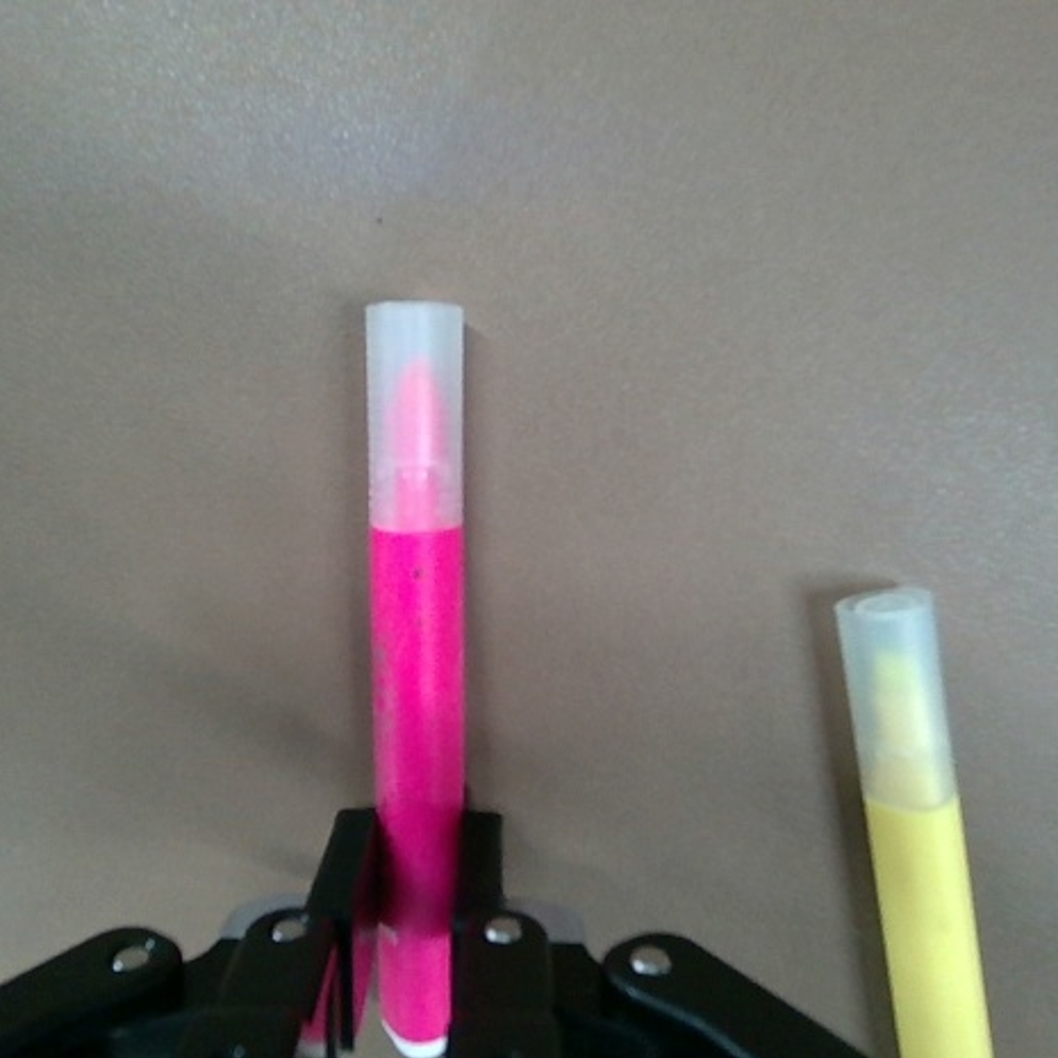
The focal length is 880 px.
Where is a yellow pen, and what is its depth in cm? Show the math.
Pixel: (920, 868)
Edges: (869, 850), (964, 837)
Size in pixels = sqrt((964 - 869)^2 + (850 - 837)^2) = 96 px
Physical size: about 1.6 cm
Distance = focal length * physical size / size in pixels = 880 * 1.6 / 96 = 14.7 cm
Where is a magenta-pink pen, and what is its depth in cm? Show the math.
Pixel: (415, 658)
Edges: (371, 681), (465, 680)
Size in pixels = sqrt((465 - 371)^2 + (681 - 680)^2) = 94 px
Physical size: about 1.6 cm
Distance = focal length * physical size / size in pixels = 880 * 1.6 / 94 = 15.0 cm
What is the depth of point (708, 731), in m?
0.158
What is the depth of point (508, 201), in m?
0.142
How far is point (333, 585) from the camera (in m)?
0.155
